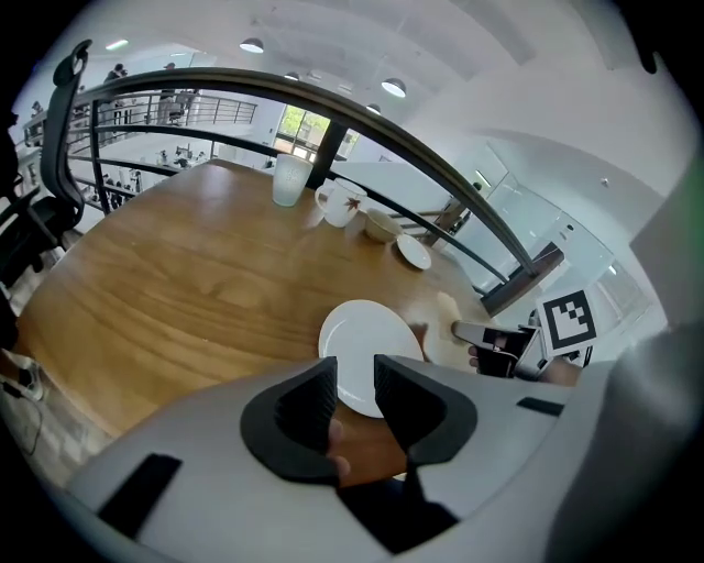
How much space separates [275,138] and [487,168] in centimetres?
492.9

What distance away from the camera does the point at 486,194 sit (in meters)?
2.730

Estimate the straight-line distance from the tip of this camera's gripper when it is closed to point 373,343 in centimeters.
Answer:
10.6

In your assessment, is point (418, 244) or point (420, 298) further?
point (418, 244)

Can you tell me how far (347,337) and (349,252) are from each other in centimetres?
18.1

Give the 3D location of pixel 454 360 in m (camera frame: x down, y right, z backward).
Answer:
(0.152, 0.188, -0.266)

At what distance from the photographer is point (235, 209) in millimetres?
254

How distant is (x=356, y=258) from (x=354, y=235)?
85 mm

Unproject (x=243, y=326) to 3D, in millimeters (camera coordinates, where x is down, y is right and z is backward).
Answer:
(49, -116, -151)

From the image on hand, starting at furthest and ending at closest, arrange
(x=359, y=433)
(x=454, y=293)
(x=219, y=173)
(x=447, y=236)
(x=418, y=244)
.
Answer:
1. (x=447, y=236)
2. (x=418, y=244)
3. (x=454, y=293)
4. (x=219, y=173)
5. (x=359, y=433)

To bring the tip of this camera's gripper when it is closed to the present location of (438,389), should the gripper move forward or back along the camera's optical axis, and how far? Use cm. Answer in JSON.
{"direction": "back", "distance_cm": 5.8}

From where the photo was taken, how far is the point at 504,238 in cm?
68.6

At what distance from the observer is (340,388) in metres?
0.149

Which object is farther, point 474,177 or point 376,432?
point 474,177

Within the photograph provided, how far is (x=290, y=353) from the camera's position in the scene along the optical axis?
0.158m

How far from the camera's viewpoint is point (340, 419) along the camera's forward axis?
0.134 m

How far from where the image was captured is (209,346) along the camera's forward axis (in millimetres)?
121

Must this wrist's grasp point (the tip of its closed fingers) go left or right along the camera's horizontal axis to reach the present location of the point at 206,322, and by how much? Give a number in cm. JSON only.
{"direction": "left", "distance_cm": 15.7}

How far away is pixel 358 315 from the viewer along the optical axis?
0.225m

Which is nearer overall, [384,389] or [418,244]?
[384,389]

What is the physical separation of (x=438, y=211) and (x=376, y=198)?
1.926 metres

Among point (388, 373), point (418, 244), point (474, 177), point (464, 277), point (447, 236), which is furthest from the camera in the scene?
point (474, 177)

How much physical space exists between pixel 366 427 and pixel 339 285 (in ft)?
0.624

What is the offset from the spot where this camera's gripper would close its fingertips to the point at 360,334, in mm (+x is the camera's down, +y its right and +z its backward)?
(19, -1, -99)

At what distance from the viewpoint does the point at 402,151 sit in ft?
1.412

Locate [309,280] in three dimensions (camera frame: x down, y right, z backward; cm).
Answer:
(0.2, -6.5, -23.4)

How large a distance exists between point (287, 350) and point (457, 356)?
0.302m
